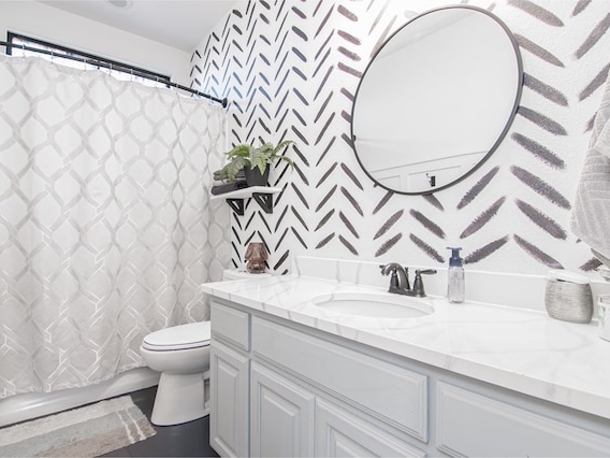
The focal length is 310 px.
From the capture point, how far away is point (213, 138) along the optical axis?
2.38 meters

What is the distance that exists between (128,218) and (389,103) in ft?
5.58

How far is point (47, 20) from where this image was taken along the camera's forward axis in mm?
2267

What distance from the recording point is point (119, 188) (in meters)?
1.97

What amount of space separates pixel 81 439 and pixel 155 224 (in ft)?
4.00

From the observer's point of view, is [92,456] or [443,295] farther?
[92,456]

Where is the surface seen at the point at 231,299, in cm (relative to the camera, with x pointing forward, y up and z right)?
(126, -29, -30)

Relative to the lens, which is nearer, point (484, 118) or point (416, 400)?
point (416, 400)

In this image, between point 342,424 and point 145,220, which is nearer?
point 342,424

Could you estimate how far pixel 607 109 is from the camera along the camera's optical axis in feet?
2.19

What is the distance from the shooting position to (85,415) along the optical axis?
70.4 inches

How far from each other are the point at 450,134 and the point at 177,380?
1841mm

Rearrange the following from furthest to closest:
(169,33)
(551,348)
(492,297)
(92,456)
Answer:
(169,33) → (92,456) → (492,297) → (551,348)

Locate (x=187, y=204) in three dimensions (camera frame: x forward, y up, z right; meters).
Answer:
(2.22, 0.17, -0.84)

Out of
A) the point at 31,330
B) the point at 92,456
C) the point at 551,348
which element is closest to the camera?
the point at 551,348

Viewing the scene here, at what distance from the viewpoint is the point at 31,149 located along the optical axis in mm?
1726

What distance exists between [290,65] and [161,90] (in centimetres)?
94

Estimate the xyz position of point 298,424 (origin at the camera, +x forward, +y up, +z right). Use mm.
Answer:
(984, -617, -22)

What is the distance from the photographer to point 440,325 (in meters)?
0.83

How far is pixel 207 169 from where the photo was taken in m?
2.34

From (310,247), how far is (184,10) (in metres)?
2.10

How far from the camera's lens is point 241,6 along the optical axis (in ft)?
7.45

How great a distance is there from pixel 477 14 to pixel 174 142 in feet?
6.16
